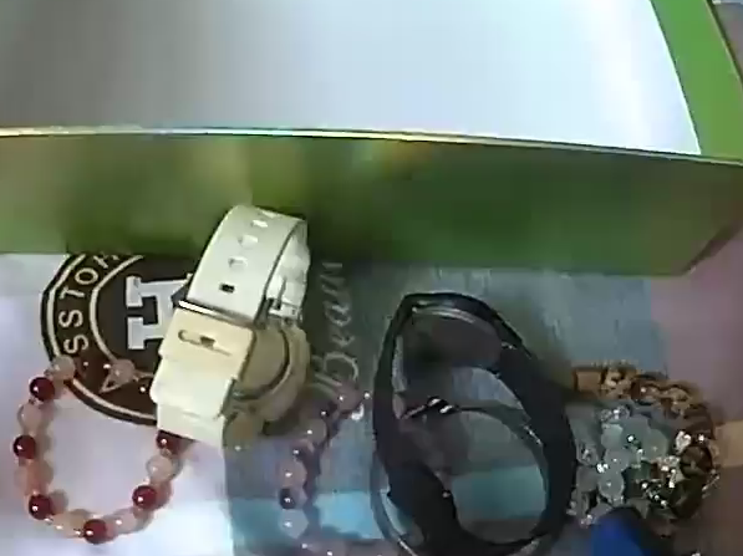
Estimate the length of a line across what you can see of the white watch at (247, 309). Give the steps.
Physical size ≈ 6.5 cm
Edge pixels: (213, 446), (272, 210)
Apparent size = √((272 − 213)² + (446 − 210)²) = 243 px
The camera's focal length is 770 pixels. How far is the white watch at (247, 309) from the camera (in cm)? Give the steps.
Distance = focal length × physical size / apparent size = 770 × 6.5 / 243 = 20.6 cm
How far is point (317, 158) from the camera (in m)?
0.208
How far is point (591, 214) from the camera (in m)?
0.226
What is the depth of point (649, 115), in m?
0.277
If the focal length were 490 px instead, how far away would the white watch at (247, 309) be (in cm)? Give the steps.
Distance = focal length × physical size / apparent size = 490 × 6.5 / 243 = 13.1 cm
